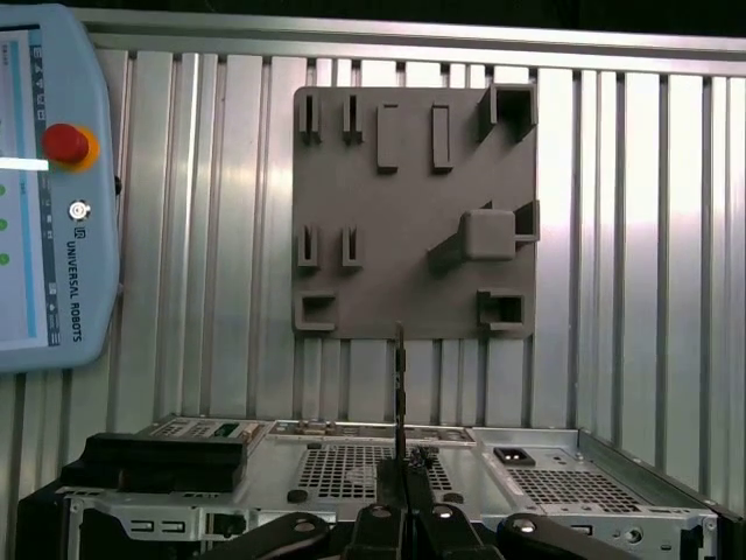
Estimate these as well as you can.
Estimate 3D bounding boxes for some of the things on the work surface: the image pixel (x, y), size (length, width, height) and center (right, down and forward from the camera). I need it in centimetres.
- gray plastic fixture board: [417, 208], [21.3, 20.7, 14.5], [3.8, -6.1, 33.0] cm

